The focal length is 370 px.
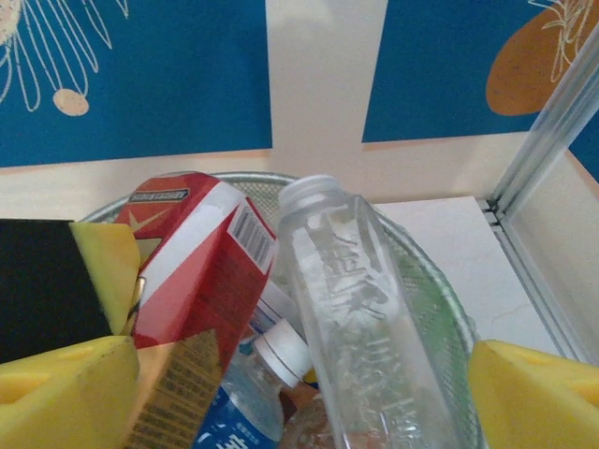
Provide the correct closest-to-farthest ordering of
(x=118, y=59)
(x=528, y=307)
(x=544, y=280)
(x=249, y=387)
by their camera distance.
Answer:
1. (x=249, y=387)
2. (x=118, y=59)
3. (x=528, y=307)
4. (x=544, y=280)

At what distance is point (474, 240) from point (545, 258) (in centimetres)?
11.3

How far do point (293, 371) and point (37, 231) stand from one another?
0.449 feet

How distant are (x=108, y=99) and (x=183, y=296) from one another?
39.0 cm

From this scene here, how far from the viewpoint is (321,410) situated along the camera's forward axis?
22.7 centimetres

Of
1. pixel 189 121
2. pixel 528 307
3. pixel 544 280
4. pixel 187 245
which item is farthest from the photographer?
pixel 544 280

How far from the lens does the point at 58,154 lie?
1.541 ft

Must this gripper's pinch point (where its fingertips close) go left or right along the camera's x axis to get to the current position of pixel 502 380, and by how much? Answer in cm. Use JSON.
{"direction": "right", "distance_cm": 4.3}

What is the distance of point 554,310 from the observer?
517 mm

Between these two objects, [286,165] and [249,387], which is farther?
[286,165]

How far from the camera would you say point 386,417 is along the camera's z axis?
15.8 cm

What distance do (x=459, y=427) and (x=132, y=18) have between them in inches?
16.55

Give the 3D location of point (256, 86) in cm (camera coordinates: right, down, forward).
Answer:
(-4.8, -16.1, 42.7)

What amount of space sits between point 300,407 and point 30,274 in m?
0.18

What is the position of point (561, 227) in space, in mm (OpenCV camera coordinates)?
(384, 5, 531)

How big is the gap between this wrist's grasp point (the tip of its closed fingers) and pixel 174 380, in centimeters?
4.3

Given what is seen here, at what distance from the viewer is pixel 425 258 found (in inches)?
8.48

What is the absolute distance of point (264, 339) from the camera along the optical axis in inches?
7.80

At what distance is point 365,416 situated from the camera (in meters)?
0.16

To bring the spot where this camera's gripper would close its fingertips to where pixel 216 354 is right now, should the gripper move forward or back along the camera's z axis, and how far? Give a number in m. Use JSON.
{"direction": "forward", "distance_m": 0.032}

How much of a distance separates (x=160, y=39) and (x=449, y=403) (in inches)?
15.77

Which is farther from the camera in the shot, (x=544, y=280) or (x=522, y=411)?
(x=544, y=280)

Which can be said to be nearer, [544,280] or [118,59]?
[118,59]

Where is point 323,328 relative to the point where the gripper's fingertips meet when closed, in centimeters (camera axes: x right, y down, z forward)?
(1.1, 1.5, 7.9)

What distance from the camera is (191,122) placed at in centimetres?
45.5

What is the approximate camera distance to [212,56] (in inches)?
15.49

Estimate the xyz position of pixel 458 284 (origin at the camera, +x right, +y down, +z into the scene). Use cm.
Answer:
(22.8, 8.6, 52.1)
